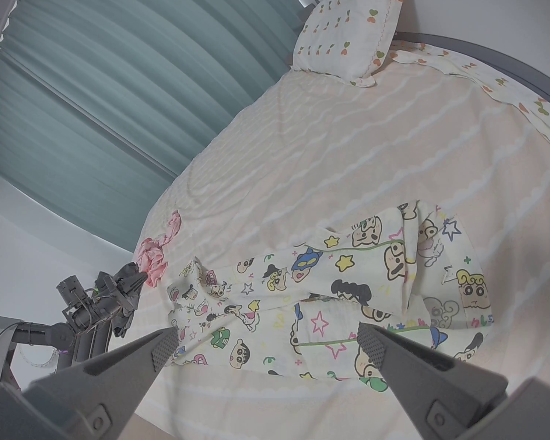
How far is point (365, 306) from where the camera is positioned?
17.8 cm

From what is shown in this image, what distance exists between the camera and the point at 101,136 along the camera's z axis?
119.9cm

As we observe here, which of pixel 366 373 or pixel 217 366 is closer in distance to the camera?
pixel 366 373

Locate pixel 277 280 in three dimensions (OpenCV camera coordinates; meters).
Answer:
(0.004, 0.088, 0.270)

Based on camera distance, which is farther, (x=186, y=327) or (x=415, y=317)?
(x=186, y=327)

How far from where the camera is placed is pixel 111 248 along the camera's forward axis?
2116mm

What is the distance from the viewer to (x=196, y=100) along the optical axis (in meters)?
1.22

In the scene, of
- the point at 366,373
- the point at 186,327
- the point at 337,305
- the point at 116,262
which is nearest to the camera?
the point at 366,373

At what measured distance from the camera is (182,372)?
0.32 metres

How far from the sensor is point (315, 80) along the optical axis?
0.64 metres

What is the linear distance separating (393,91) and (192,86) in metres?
1.33

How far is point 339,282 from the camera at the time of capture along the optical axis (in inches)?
7.60

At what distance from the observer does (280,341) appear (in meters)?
0.23

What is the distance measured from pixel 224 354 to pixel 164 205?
118.0 centimetres

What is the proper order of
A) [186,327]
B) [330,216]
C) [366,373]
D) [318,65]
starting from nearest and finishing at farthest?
1. [366,373]
2. [330,216]
3. [186,327]
4. [318,65]

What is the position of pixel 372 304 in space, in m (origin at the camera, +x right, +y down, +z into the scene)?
(0.093, 0.077, 0.159)

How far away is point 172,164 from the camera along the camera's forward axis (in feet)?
5.10

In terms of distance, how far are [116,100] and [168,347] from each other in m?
1.82

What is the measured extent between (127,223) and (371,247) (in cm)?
257.2

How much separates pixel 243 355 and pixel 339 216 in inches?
10.45

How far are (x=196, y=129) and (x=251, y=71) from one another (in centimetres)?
60.5

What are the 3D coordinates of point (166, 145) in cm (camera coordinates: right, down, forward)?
(-90.7, -64.6, 141.7)

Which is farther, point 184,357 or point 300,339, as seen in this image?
point 184,357
